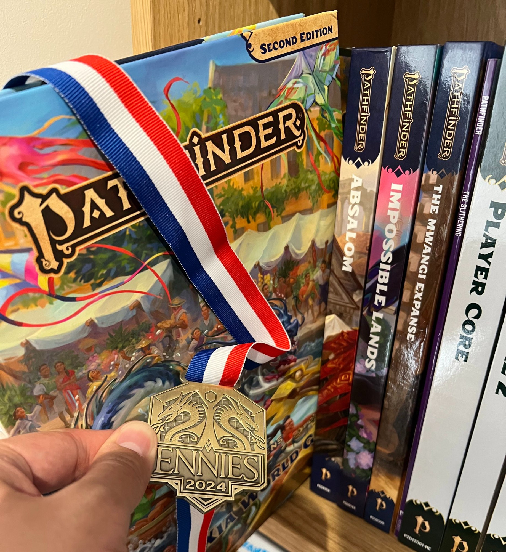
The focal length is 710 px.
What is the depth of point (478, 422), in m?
0.429
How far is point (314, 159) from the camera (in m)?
0.423
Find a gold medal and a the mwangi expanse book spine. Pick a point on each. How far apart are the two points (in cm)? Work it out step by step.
Gold medal: at (208, 442), depth ≈ 36.0 cm
The mwangi expanse book spine: at (424, 282), depth ≈ 42.2 cm
Offset in the image plane ≈ 14.8 cm
Depth offset = 42.2 - 36.0 = 6.2 cm
Total distance = √(offset in the image plane² + depth offset²) = √(14.8² + 6.2²) = 16.0 cm
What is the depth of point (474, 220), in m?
0.397
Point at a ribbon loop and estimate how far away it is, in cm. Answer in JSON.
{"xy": [171, 209], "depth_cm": 35.0}
